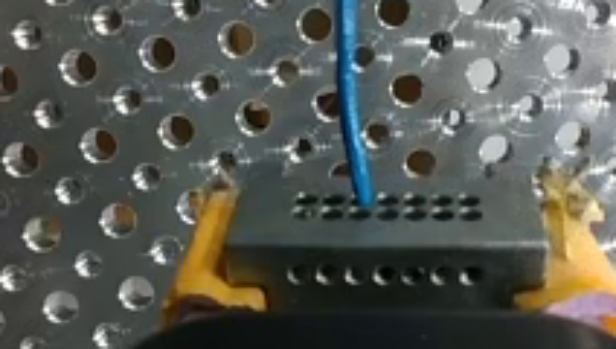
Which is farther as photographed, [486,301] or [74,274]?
[74,274]

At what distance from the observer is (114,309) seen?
0.778 ft

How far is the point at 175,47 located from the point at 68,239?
5.8 cm

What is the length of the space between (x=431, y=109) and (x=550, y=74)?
32 millimetres

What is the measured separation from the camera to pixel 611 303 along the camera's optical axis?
0.375ft

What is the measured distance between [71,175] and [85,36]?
0.036 m

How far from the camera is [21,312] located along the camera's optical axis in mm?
239

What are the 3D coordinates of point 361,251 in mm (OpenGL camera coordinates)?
(7, -10, -117)

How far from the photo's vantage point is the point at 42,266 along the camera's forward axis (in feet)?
0.774

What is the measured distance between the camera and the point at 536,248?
11.5cm

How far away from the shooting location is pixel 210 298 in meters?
0.117

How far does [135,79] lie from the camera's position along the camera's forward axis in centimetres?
22.5

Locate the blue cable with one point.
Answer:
[353, 30]

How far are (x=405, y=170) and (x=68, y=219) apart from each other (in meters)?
0.089

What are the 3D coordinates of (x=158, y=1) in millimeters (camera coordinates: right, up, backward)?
(-37, 43, -221)

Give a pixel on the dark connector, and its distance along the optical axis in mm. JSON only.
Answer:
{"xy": [387, 239], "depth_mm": 118}

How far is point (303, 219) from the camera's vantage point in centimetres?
12.3

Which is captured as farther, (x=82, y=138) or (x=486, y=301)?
(x=82, y=138)
